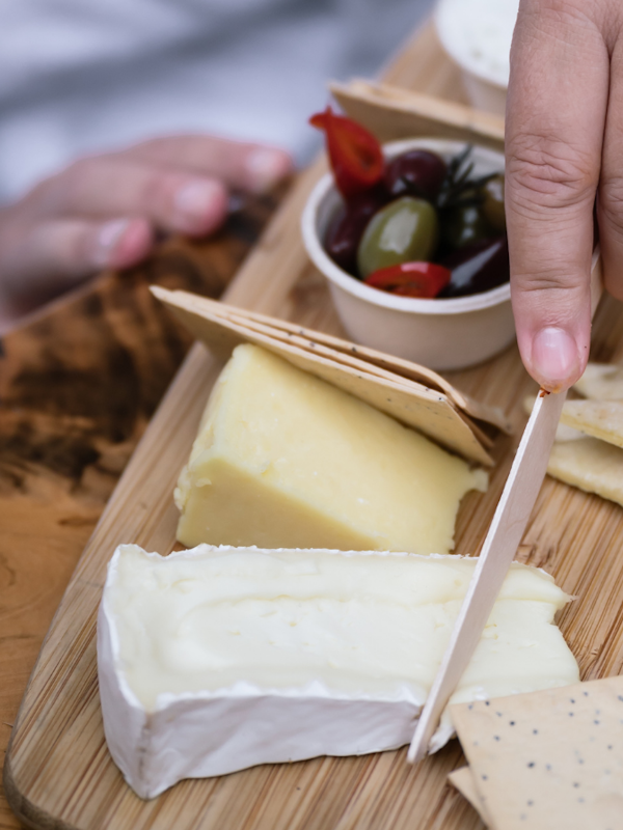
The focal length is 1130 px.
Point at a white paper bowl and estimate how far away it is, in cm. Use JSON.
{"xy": [411, 315], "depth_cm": 27.2}
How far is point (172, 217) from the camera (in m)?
0.348
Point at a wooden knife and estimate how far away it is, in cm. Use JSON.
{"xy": [494, 552], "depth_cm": 23.2}
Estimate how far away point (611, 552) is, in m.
0.260
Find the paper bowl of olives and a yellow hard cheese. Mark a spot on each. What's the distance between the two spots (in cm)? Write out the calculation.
Paper bowl of olives: at (418, 253), depth: about 27.3 cm
Yellow hard cheese: at (312, 469), depth: about 25.3 cm
Offset across the image: about 5.7 cm
Depth offset = 27.3 - 25.3 = 2.0 cm
Straight-line distance = sqrt(offset across the image^2 + depth offset^2) = sqrt(5.7^2 + 2.0^2) = 6.0 cm
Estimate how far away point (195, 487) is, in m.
0.250
